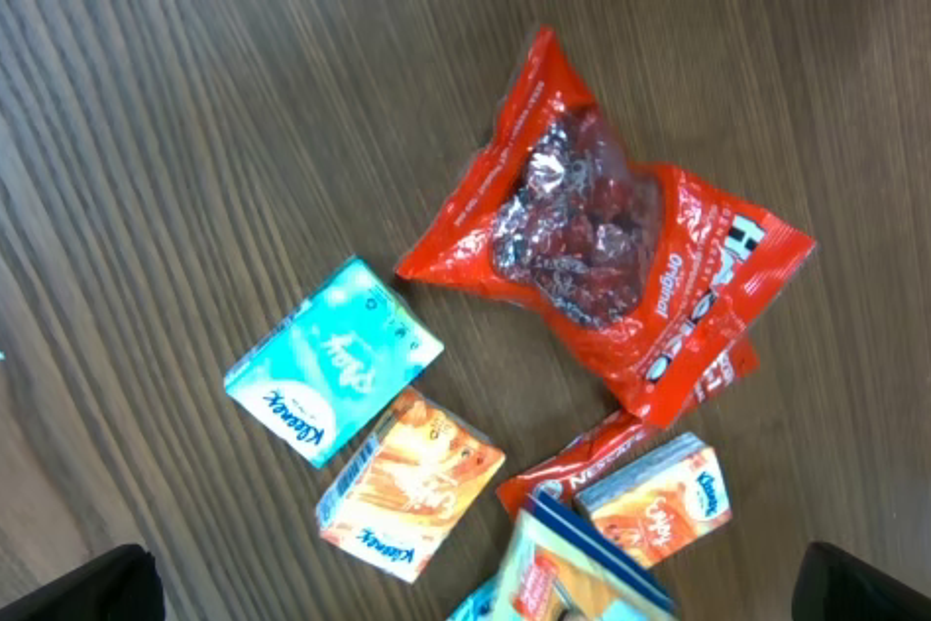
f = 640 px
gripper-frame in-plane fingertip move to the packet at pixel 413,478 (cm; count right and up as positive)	(-2.8, -9.7)
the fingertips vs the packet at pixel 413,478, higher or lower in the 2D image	lower
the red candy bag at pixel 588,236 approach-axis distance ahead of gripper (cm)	18.8
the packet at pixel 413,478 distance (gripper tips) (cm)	18.4
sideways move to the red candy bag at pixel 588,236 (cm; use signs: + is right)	+4.5
